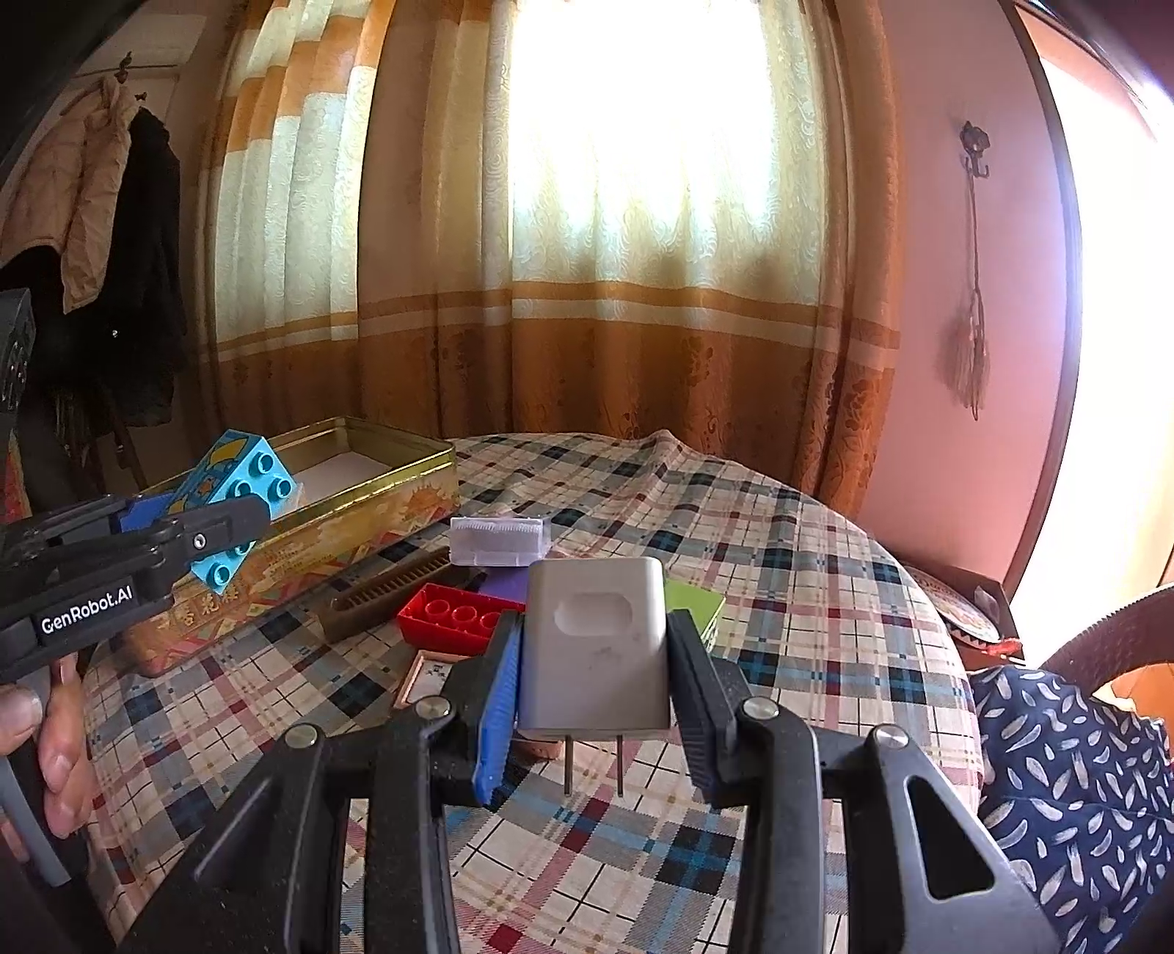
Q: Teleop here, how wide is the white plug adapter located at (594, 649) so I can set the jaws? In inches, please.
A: It measures about 1.4 in.
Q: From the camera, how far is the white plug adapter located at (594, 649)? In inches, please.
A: The camera is 4.1 in from the white plug adapter located at (594, 649).
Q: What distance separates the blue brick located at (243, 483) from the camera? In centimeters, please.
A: Maybe 14.1 cm.
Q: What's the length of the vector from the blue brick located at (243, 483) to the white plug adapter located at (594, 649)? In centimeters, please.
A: It comes to 15.1 cm.
